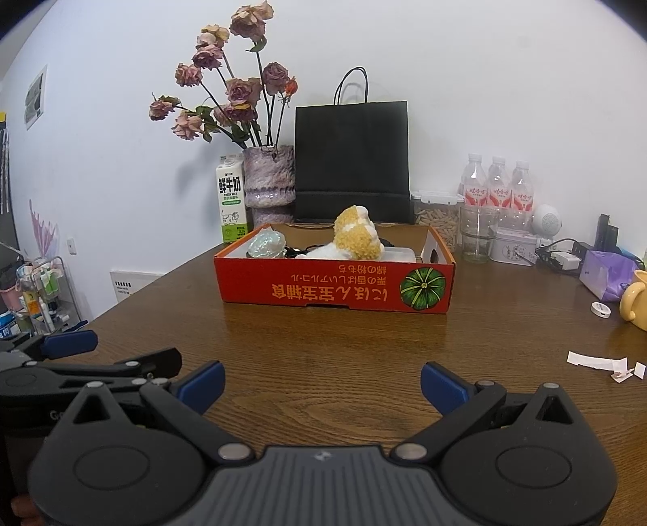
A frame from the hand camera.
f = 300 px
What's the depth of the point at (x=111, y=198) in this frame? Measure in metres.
0.985 m
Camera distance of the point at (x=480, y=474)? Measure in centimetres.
4.5 cm
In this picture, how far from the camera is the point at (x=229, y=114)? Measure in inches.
21.1 in
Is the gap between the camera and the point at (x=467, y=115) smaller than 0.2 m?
no
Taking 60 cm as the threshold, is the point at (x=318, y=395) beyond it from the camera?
no
